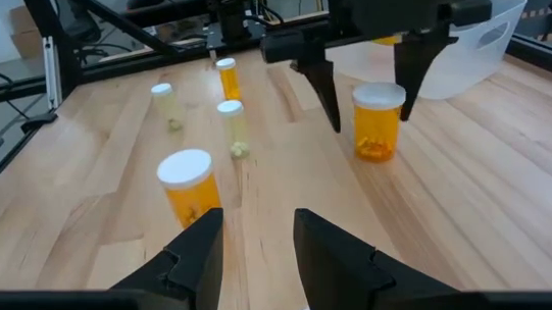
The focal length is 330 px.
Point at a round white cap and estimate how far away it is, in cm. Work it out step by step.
Position in the image: (185, 168)
Edges: (160, 181), (210, 156)
Size in pixels = √((210 - 160)² + (181 - 156)²) = 56 px
Actual size ≈ 4.4 cm
Depth = focal length × actual size / size in pixels = 330 × 4.4 / 56 = 25.9 cm
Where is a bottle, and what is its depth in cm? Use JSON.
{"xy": [230, 109], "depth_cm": 34.0}
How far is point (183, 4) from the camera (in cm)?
100.2
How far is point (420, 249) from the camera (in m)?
0.237
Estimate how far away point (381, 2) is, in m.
0.222
